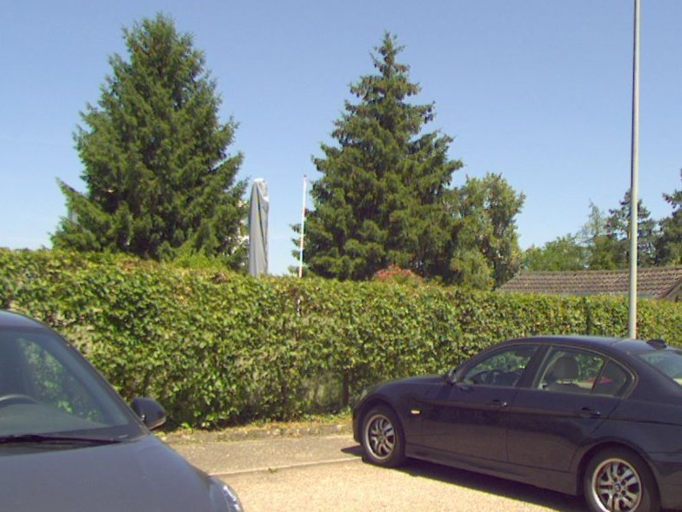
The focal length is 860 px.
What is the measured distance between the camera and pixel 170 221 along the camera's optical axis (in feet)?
106

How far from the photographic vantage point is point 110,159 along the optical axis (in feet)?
104

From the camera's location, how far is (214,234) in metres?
32.2

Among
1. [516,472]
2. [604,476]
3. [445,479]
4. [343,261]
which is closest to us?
[604,476]

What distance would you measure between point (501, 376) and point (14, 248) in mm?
5042

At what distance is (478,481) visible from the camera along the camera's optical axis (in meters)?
7.91

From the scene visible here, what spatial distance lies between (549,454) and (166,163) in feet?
85.5

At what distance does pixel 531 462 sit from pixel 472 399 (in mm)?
811

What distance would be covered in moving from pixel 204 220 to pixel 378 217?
6222 millimetres

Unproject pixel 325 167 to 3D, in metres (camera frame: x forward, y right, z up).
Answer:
(32.94, -0.54, 3.14)

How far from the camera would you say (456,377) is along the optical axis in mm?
7914

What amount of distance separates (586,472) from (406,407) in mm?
2069

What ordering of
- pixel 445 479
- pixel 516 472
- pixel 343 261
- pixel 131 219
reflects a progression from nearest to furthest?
pixel 516 472 → pixel 445 479 → pixel 343 261 → pixel 131 219

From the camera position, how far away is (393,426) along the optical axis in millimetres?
8568

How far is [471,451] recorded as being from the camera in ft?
25.3

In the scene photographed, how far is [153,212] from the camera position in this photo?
1339 inches

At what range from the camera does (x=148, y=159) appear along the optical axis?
33142mm

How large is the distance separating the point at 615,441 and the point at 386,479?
2118mm

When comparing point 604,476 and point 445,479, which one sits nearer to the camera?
point 604,476

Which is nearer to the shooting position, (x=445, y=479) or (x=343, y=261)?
(x=445, y=479)

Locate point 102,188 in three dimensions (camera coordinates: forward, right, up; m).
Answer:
(33.75, -9.11, 2.45)

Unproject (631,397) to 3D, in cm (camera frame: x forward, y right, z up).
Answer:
(658, 225, -106)
